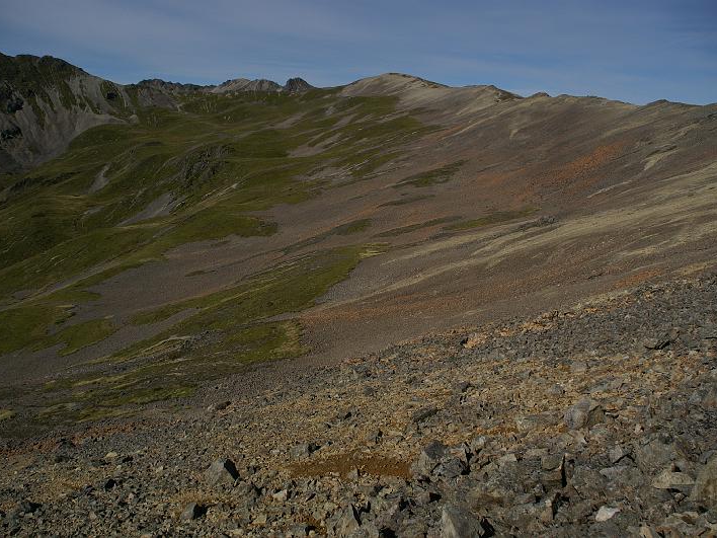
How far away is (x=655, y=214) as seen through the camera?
56.6m

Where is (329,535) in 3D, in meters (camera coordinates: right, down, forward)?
(-0.94, 8.63, 16.75)

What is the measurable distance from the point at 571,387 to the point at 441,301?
98.6 ft

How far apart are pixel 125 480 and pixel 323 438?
9765mm

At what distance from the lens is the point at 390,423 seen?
24192 millimetres

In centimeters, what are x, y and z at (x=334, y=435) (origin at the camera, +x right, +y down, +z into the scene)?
(-114, 791, 2460)

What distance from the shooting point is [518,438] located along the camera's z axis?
18.9 metres

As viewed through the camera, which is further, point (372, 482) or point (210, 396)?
point (210, 396)

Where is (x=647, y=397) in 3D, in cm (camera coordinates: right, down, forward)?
(1017, 453, 1846)

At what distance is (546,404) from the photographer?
69.1 ft

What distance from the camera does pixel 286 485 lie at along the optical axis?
20268 mm

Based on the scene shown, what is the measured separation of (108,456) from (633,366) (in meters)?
27.7

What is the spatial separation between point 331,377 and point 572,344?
16.8 m

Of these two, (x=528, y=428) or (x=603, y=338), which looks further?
(x=603, y=338)

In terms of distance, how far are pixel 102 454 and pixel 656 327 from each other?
103 feet

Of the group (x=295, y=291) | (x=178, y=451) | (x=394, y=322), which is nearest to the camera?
(x=178, y=451)

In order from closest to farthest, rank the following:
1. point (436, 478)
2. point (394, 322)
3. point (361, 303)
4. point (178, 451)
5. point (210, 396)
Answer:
1. point (436, 478)
2. point (178, 451)
3. point (210, 396)
4. point (394, 322)
5. point (361, 303)

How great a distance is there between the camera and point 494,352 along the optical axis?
31.5 meters

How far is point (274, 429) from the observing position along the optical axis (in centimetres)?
2778

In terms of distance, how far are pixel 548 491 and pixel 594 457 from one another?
1.95m

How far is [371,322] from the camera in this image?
52.0 m

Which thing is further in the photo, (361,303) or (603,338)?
(361,303)

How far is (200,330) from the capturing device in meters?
69.2
